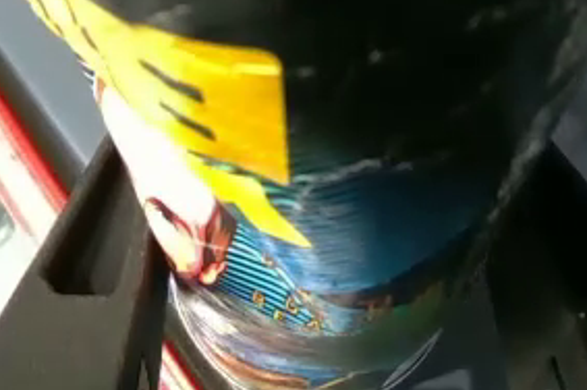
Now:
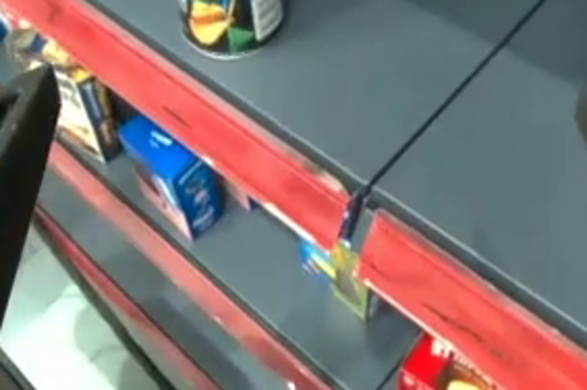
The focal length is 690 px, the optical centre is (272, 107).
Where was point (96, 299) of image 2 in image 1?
hidden
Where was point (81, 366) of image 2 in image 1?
hidden
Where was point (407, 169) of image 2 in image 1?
out of view
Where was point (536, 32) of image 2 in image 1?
out of view
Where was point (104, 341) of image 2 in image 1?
hidden
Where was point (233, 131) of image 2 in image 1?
out of view
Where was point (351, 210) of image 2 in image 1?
out of view
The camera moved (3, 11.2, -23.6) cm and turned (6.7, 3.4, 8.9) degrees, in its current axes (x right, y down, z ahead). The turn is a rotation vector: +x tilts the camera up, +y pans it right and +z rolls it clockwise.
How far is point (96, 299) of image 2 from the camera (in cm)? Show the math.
In image 1: hidden, so can't triangulate
Depth by eye ≈ 139.8 cm
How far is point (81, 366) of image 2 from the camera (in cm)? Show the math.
In image 1: hidden, so can't triangulate
Depth by eye ≈ 135.7 cm
